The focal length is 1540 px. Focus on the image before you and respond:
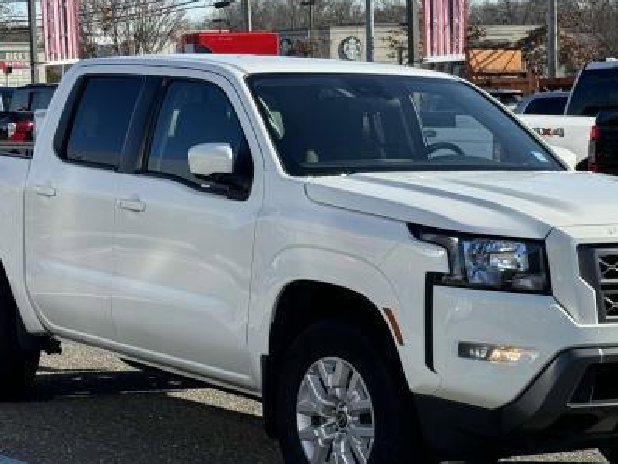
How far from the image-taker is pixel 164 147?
7.43 meters

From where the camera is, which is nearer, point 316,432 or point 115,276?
point 316,432

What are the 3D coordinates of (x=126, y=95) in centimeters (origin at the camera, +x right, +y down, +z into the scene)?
(-92, -69, 782)

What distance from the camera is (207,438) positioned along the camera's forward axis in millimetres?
7892

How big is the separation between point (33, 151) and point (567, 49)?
239ft

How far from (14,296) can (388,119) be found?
2483 millimetres

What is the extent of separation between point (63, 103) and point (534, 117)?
1004cm

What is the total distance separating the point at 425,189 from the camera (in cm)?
630

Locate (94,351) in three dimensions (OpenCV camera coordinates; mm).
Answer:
(-1511, 837, 10836)

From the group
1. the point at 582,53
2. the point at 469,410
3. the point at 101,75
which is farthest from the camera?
the point at 582,53

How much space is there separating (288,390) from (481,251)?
1.13 meters

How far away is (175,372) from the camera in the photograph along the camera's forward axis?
736 centimetres

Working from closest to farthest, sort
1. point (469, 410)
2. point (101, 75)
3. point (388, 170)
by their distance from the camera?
point (469, 410) < point (388, 170) < point (101, 75)

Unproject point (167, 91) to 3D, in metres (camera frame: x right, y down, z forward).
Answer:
(-0.69, -0.69, 7.55)

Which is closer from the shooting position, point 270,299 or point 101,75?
point 270,299

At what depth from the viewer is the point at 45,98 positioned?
26.3 metres

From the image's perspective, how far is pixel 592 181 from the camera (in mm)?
6807

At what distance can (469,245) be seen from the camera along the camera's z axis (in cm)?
575

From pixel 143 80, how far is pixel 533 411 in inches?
119

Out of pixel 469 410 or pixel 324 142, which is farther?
pixel 324 142

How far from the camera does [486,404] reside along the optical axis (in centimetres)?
568

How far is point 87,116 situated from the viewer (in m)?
8.09

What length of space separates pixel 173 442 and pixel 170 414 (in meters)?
0.76
